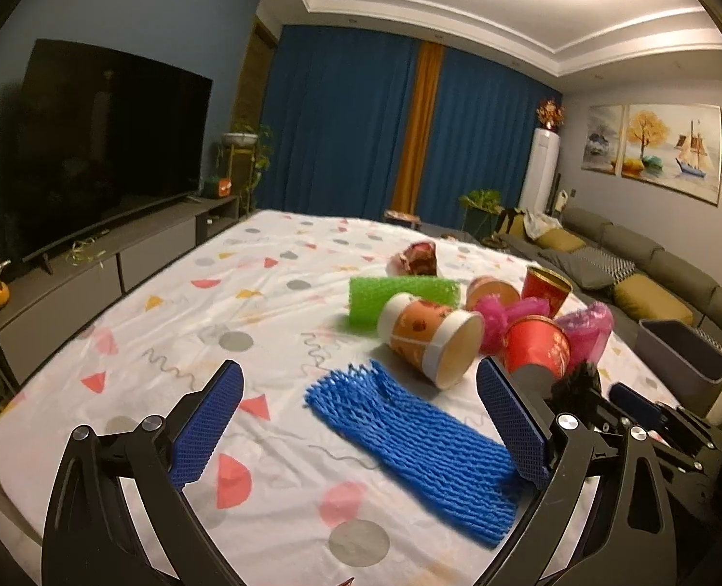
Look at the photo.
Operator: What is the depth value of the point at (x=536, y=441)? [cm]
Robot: About 6.3cm
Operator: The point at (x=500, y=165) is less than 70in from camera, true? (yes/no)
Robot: No
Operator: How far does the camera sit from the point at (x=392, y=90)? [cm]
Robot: About 272.2cm
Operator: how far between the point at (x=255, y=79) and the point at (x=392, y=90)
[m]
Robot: About 1.528m
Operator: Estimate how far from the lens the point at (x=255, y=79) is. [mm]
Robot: About 2392mm
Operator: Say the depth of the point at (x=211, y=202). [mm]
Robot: About 1750mm
